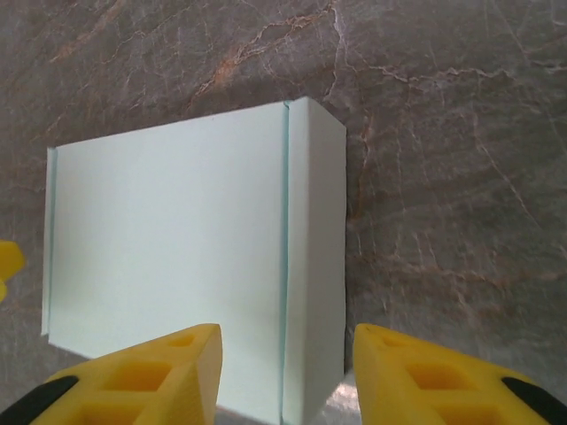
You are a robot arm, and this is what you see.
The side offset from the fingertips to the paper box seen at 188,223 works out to 3.7 centimetres to the left.
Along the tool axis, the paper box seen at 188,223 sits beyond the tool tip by 4.5 centimetres.
